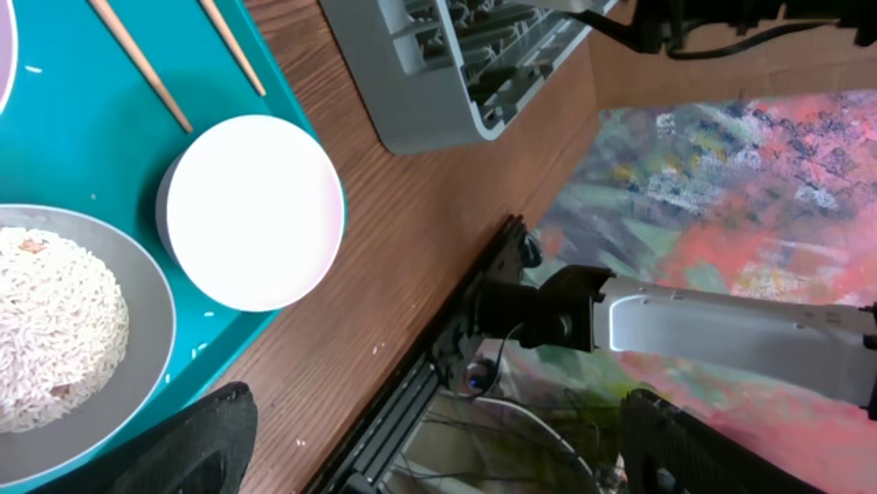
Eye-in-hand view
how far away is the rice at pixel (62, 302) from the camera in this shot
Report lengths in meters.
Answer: 0.223m.
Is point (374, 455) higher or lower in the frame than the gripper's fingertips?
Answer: Lower.
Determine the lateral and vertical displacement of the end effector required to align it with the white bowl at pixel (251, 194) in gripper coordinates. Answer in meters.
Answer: 0.127m left; 0.027m down.
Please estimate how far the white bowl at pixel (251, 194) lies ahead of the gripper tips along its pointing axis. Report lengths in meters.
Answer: 0.215m.
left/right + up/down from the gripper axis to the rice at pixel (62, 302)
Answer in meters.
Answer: 0.191m left; 0.050m down.
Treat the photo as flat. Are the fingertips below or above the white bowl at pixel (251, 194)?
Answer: Below.
